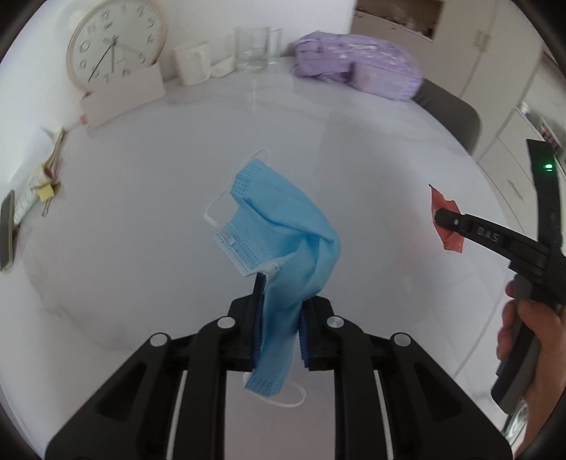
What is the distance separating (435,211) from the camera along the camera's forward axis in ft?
0.64

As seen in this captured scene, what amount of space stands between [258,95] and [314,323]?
0.42 meters

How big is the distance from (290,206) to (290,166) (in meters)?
0.16

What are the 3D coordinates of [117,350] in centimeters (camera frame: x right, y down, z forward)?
(-16.3, 12.0, 14.9)

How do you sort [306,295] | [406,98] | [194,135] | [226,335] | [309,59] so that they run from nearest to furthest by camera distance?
[226,335] < [306,295] < [194,135] < [309,59] < [406,98]

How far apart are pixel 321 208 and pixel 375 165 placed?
12.4cm

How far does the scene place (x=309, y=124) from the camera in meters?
0.32

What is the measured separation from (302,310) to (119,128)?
18.03 inches

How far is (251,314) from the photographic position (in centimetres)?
8.2

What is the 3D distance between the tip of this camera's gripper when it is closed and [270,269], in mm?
15

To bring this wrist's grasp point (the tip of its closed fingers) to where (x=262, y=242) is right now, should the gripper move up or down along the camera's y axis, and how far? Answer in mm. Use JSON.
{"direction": "up", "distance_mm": 28}

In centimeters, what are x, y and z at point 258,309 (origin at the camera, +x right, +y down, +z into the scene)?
(-0.9, 3.3, 8.9)

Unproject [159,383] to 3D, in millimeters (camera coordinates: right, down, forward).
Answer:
(-37, 46, 47)

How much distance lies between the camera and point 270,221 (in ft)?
0.43

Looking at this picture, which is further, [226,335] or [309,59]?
[309,59]

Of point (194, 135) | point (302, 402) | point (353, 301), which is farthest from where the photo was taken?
point (194, 135)

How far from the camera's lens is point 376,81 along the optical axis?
37.6 centimetres

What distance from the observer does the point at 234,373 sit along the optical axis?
0.514 feet

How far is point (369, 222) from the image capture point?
0.24 metres

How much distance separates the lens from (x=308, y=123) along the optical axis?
323 mm

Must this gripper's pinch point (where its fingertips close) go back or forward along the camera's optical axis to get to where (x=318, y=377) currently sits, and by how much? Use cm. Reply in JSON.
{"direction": "forward", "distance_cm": 2.8}

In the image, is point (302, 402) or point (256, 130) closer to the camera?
point (302, 402)

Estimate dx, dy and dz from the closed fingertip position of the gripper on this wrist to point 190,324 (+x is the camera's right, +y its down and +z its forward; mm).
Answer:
(-81, 50, 43)

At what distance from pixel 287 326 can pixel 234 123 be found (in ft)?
1.02

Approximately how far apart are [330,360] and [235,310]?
1.76 inches

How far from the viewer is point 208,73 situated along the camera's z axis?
1.271 ft

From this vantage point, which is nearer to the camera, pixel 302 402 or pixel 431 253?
pixel 302 402
